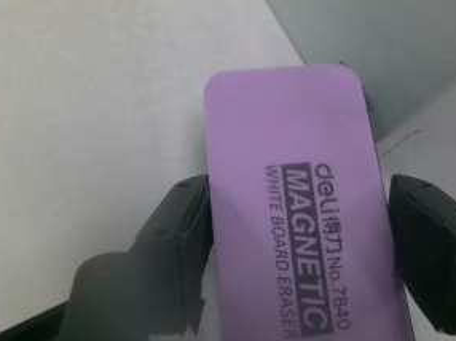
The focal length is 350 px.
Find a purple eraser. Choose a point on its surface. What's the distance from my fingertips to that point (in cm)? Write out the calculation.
Where the fingertips would meet: at (296, 204), depth ≈ 11.2 cm
Purple eraser: at (314, 308), depth ≈ 7.8 cm
Forward = object depth - fingertip depth = 7.8 - 11.2 = -3.4 cm
Right of the fingertips ≈ 0.2 cm
Down from the fingertips ≈ 2.1 cm
Straight-line distance = √(forward² + right² + down²) = √((-3.4)² + 0.2² + 2.1²) = 4.0 cm
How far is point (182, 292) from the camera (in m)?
0.07
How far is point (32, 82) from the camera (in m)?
0.13
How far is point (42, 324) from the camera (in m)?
0.06
